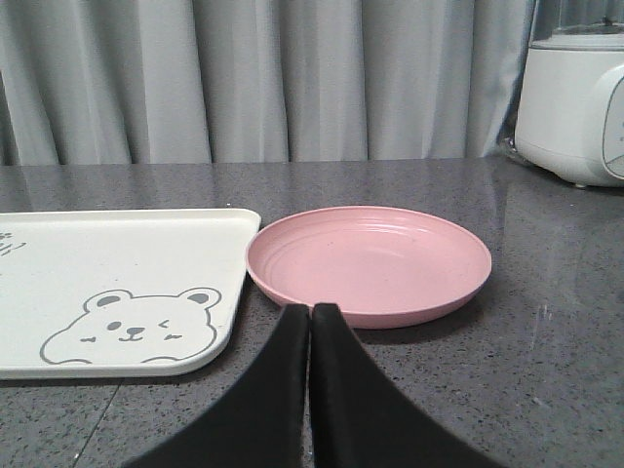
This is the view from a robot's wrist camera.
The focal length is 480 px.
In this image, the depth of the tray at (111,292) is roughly 38.7 cm.
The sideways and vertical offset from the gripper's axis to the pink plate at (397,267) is 7.6 cm right and 11.6 cm down.
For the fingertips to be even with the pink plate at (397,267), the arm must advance 26.7 cm.
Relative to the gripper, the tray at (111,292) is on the left.
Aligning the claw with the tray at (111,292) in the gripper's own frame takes 15.6 cm left and 12.3 cm down.
